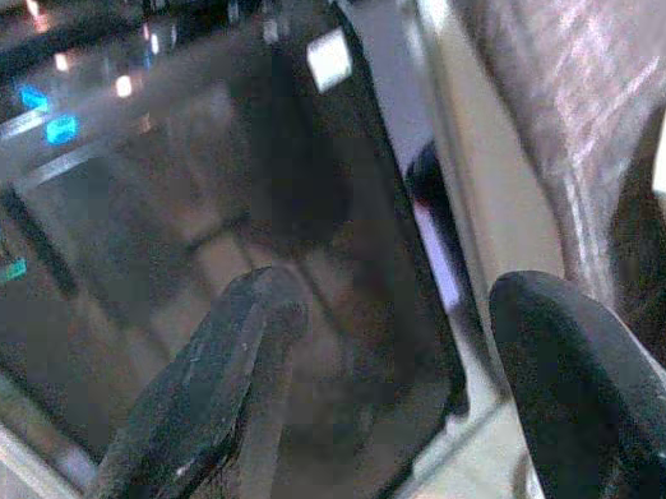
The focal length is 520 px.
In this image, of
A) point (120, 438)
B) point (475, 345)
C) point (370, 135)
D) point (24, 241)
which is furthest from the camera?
point (475, 345)

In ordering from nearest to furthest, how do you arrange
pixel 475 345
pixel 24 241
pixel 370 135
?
pixel 24 241, pixel 370 135, pixel 475 345

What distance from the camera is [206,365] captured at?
2.72 inches

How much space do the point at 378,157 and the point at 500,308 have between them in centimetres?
57.5

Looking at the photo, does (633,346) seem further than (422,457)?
No

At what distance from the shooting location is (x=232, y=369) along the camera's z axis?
68mm

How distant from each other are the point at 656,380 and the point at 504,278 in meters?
0.037

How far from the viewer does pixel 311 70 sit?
1.908 ft

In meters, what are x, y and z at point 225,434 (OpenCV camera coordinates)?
(-0.012, 0.022, 0.062)

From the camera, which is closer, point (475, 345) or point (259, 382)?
point (259, 382)

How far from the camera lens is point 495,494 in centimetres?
85.5

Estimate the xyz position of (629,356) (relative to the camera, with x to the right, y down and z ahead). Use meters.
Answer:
(0.039, 0.014, 0.067)

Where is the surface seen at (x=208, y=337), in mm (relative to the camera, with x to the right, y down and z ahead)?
(-17, 12, 74)

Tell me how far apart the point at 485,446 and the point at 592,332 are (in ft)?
2.953

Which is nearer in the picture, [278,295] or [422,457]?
[278,295]

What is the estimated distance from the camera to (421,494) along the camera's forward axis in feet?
2.913

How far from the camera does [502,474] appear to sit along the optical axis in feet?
2.824

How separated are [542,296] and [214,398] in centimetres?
5.3

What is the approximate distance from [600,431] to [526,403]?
2.4 cm

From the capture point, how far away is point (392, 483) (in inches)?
34.61

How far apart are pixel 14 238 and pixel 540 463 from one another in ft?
1.630

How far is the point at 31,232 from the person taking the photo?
1.547 feet

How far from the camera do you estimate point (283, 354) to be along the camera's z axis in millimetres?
83
